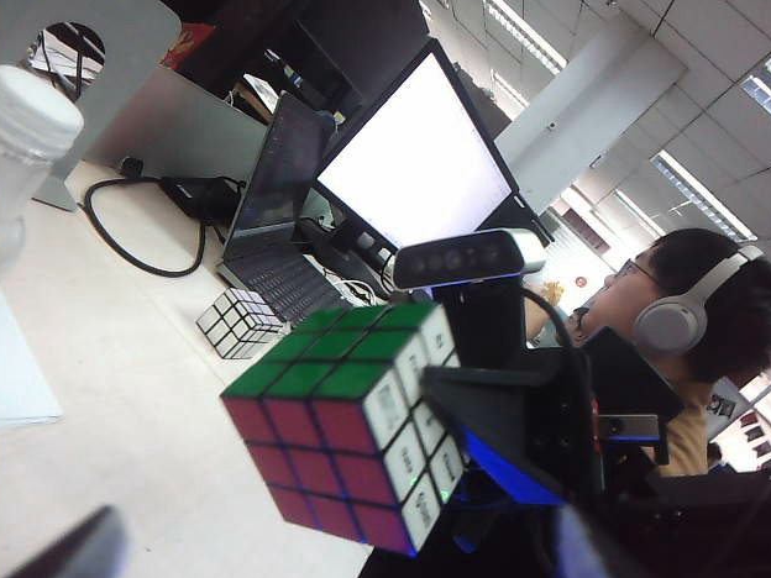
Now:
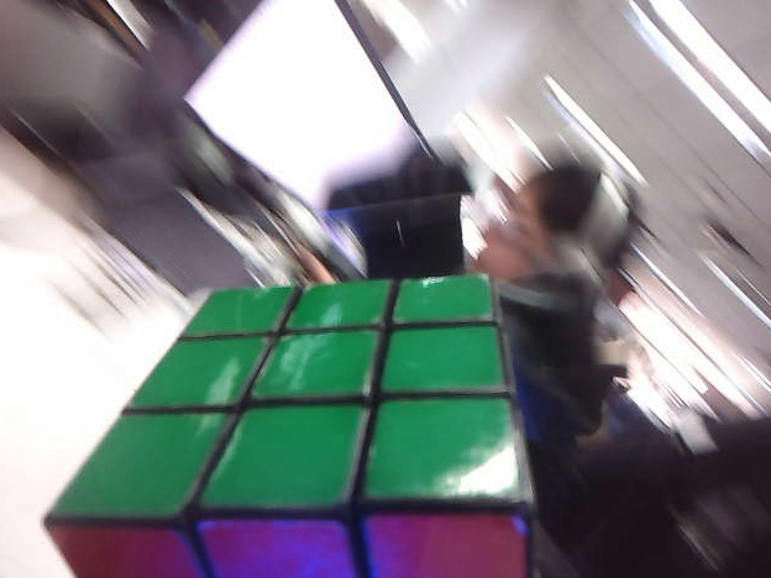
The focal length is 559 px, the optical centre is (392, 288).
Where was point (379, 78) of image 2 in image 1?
[489, 153]
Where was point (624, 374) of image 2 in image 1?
moved
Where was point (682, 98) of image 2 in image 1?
out of view
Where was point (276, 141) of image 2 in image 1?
[392, 212]
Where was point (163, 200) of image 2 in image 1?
[291, 263]
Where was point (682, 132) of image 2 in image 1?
out of view
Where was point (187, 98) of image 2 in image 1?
[318, 173]
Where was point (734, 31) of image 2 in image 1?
out of view
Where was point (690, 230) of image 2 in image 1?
out of view
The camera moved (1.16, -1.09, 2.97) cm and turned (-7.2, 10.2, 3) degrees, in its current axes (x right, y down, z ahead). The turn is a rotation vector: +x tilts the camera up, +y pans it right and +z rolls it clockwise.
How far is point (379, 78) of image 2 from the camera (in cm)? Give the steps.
Match in image 1: (489, 153)
Lens distortion: small
Corrected for the turn = (489, 153) rotated by (7.2, -10.2, -3) degrees = (381, 76)
Parallax in x = 381 - 379 = 2 px, too small to triangulate
Estimated depth: about 129.5 cm
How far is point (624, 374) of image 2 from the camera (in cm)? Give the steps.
Match in image 1: it moved, so can't triangulate
Estimated depth: about 20.0 cm
